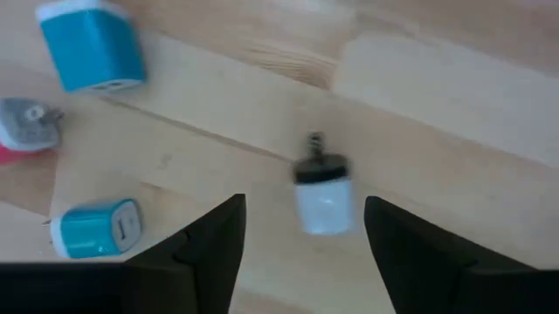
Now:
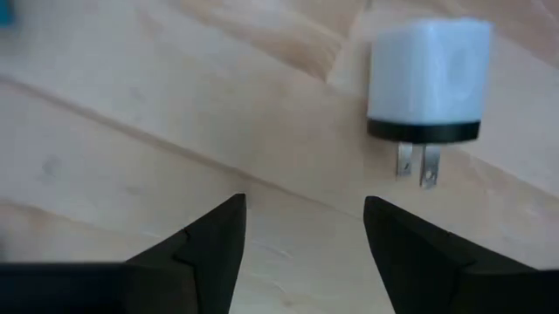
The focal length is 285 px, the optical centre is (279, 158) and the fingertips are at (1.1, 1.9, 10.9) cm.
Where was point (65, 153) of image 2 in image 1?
[174, 151]
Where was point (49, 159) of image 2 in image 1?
[165, 156]
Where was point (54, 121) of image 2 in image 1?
[167, 133]
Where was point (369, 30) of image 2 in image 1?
[356, 54]
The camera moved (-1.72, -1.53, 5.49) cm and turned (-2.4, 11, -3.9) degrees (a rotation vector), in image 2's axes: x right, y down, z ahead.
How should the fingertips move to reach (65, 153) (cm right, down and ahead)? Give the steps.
Match in image 1: (174, 151)
Lens distortion: small
With the camera's turn undone = (174, 151) rotated by (2.4, -11, 3.9) degrees = (107, 128)
Shift in x = 107 - 65 = 42 px
Pixels from centre = 107 - 279 = -172 px
Depth = (focal length * move right - pixels from centre * move ahead) / shift = (285 * (-1.72) - (-172) * 5.49) / 42 = (-490.2 - (-944.28)) / 42 = 454.08 / 42 = 10.8 cm
Right of the camera = (x - centre x) * depth / focal length = (65 - 279) * 10.8 / 285 = -8.1 cm
Down from the camera = (y - centre y) * depth / focal length = (153 - 158) * 10.8 / 285 = -0.2 cm
Offset = (right, down, depth) - fingertips = (-8.1, -0.2, 10.8) - (1.1, 1.9, 10.9) = (-9.2, -2.1, -0.1) cm
Between the fingers? no
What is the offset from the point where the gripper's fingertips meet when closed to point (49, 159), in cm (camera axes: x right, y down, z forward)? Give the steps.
Match in image 1: (165, 156)
Lens distortion: small
With the camera's turn undone = (165, 156) rotated by (2.4, -11, 3.9) degrees = (96, 133)
Shift in x = 96 - 49 = 47 px
Pixels from centre = 96 - 279 = -183 px
Depth = (focal length * move right - pixels from centre * move ahead) / shift = (285 * (-1.72) - (-183) * 5.49) / 47 = (-490.2 - (-1004.67)) / 47 = 514.47 / 47 = 10.9 cm
Right of the camera = (x - centre x) * depth / focal length = (49 - 279) * 10.9 / 285 = -8.8 cm
Down from the camera = (y - centre y) * depth / focal length = (159 - 158) * 10.9 / 285 = 0.0 cm
Offset = (right, down, depth) - fingertips = (-8.8, 0.0, 10.9) - (1.1, 1.9, 10.9) = (-9.9, -1.9, 0.0) cm
Between the fingers? no
